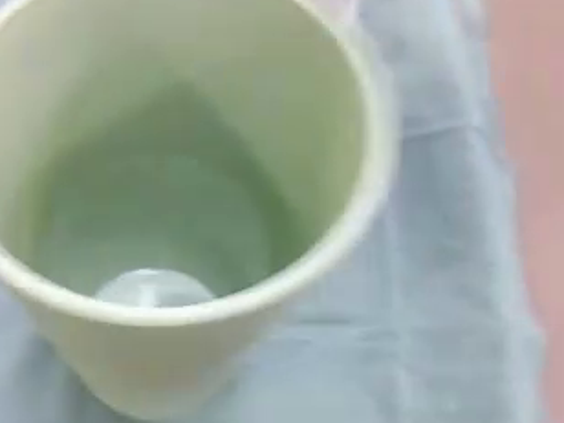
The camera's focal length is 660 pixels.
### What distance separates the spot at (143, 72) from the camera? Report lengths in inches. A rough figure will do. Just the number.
7

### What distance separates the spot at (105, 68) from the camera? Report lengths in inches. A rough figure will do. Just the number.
6

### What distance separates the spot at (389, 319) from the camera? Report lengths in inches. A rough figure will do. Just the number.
12

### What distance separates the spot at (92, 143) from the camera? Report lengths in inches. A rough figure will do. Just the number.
7

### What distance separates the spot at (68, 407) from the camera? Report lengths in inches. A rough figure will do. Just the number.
10

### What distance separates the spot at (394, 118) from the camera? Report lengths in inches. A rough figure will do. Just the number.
14

